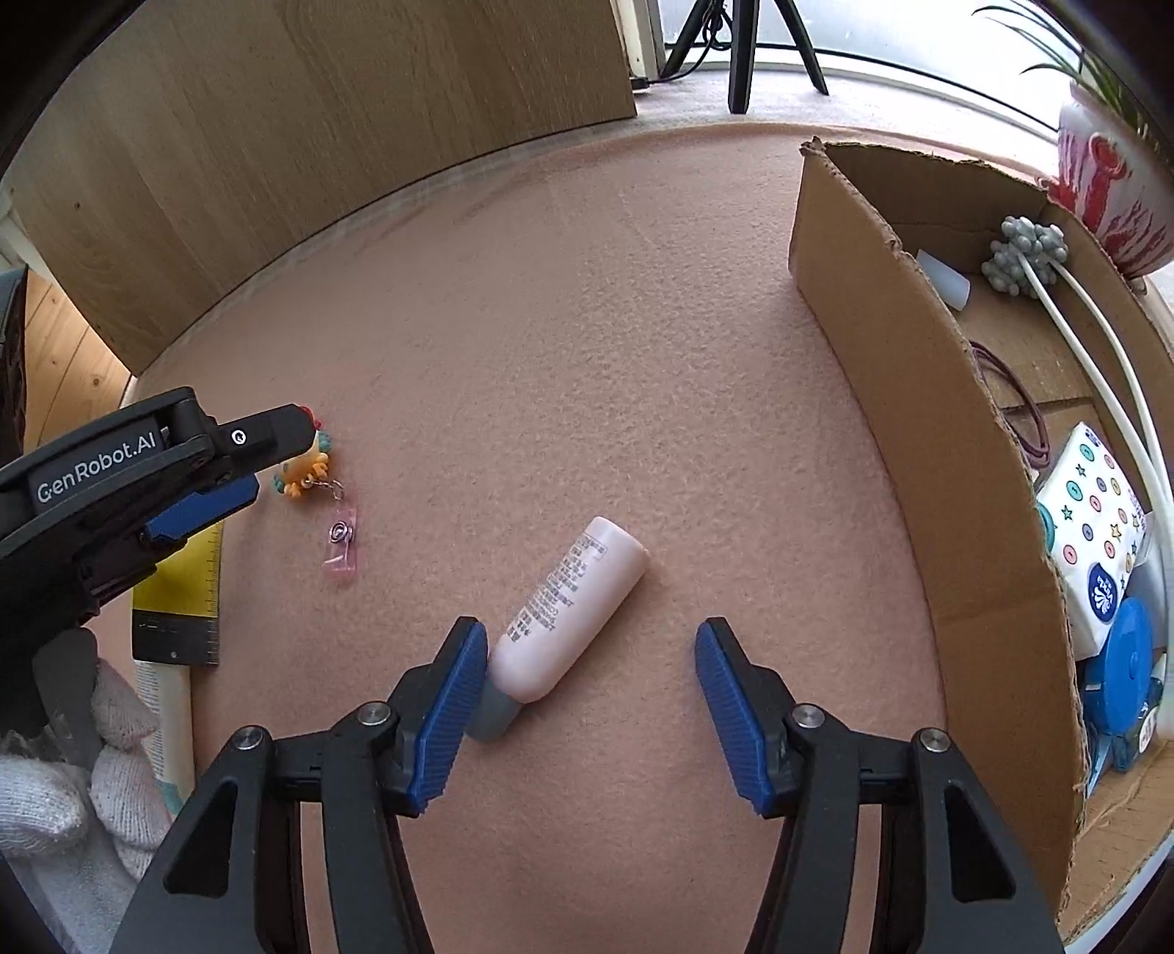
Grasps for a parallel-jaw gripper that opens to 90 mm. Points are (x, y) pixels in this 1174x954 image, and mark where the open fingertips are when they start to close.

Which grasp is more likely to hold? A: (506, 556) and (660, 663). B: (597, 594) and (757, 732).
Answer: A

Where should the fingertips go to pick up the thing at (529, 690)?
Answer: [[498, 597], [607, 691]]

